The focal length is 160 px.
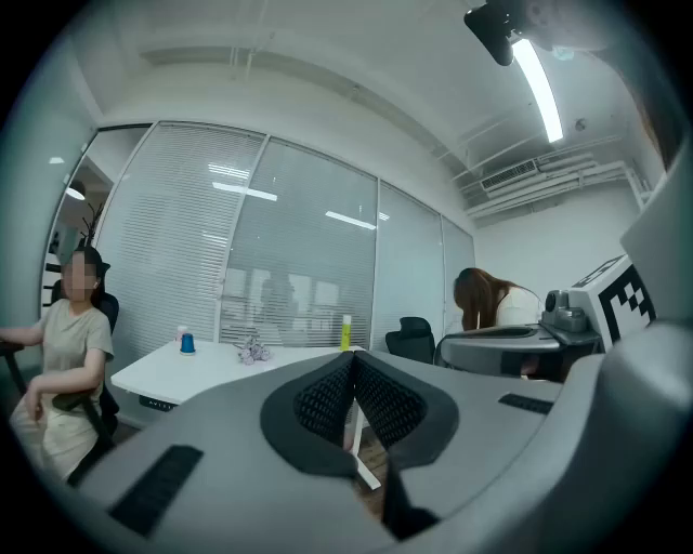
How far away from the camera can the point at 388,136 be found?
1657 mm

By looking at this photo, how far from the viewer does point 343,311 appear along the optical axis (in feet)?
3.813

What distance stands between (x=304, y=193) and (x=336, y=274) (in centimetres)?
64.2

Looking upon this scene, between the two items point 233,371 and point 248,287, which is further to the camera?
point 248,287

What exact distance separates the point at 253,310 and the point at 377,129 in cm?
229.2

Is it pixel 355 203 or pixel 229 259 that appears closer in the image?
pixel 229 259

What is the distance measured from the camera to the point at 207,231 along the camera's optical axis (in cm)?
78.9

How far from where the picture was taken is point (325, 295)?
111.2 cm

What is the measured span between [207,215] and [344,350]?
121.6 cm

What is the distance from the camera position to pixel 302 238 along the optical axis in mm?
1073

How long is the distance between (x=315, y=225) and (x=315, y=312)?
0.604 metres

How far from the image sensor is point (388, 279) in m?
1.388

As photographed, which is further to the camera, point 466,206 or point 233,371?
point 466,206

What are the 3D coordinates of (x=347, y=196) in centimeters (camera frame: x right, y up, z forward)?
(-0.9, 64.6, 127.4)

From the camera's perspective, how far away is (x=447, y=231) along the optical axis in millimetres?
1996

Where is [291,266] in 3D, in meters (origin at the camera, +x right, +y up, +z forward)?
(-0.363, 0.050, 1.024)

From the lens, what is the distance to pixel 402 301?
4.736 feet

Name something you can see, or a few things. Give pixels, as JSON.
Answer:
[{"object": "blue-topped container", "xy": [187, 342]}]
